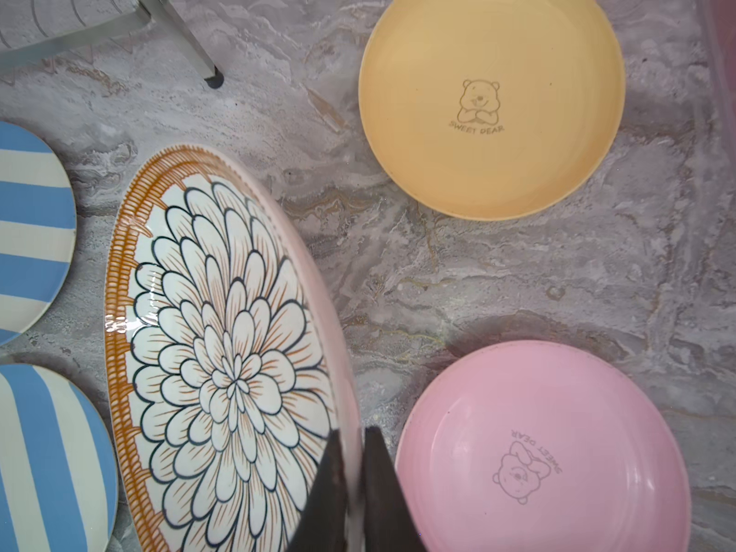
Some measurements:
Operator: Give me the depth of the flower plate seen at (219, 364). Give it in centimetres. Just the number.
Robot: 16.6
Operator: closest to cam between the spot at (148, 388) and the spot at (393, 302)?
Robot: spot at (148, 388)
Operator: how far away is the spot at (174, 284) from the camera in this shot
Give it in centimetres. Just the number.
Robot: 17.4
Operator: Need depth of the spot at (159, 61) from the camera. Give it in centimetres. Just the number.
Robot: 28.4
